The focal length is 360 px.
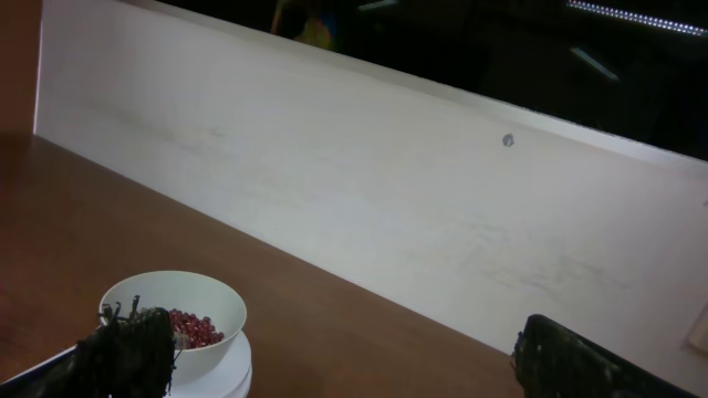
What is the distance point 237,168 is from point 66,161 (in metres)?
0.404

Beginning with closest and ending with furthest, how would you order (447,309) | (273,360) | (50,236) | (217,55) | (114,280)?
(273,360) < (114,280) < (50,236) < (447,309) < (217,55)

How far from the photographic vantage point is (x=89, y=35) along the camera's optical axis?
80.6 centimetres

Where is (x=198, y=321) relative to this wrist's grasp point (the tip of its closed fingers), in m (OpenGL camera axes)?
(-0.157, -0.092, -0.273)

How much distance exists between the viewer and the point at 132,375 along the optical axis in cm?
7.8

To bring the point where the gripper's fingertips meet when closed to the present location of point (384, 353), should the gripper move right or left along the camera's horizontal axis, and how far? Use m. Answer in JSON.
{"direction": "right", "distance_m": 0.047}

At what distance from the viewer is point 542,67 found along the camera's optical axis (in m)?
0.557

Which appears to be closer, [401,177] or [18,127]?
[401,177]

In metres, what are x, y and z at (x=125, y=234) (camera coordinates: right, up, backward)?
(-0.365, -0.059, -0.578)

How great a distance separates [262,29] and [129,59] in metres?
0.327

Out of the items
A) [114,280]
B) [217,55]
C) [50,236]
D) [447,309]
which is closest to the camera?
[114,280]

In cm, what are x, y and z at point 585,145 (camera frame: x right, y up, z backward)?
(35.2, 7.9, -53.3)

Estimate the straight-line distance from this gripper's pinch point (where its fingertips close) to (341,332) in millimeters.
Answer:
450

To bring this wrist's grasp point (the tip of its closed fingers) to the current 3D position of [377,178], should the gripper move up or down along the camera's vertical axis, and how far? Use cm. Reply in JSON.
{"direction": "up", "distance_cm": 7.0}

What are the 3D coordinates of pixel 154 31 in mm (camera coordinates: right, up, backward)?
(-414, 352, -749)

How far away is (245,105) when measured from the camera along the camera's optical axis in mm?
702

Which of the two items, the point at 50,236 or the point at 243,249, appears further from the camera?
the point at 243,249

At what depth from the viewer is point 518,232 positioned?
578mm

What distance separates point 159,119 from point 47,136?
362 millimetres

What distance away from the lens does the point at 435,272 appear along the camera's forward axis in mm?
628

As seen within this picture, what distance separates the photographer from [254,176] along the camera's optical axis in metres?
0.715

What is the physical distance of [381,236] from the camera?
25.59 inches

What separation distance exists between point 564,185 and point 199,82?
697 mm

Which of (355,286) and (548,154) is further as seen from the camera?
(355,286)

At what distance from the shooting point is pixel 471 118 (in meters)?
0.578

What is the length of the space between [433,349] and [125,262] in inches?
18.52

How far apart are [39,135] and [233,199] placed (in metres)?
0.584
